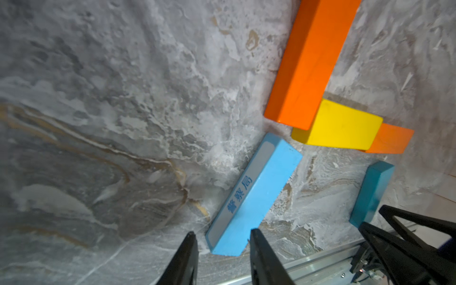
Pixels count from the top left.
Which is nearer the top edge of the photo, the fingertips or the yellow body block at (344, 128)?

the yellow body block at (344, 128)

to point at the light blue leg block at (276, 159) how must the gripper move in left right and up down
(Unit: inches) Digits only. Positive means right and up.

(1.3, 1.4)

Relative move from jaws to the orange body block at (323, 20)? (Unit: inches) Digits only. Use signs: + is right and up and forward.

(2.0, 4.1, 1.5)

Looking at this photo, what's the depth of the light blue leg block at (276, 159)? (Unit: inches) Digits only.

4.0

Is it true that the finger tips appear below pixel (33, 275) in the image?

no

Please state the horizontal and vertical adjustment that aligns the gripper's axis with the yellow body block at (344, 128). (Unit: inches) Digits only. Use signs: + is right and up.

(3.6, 1.8)

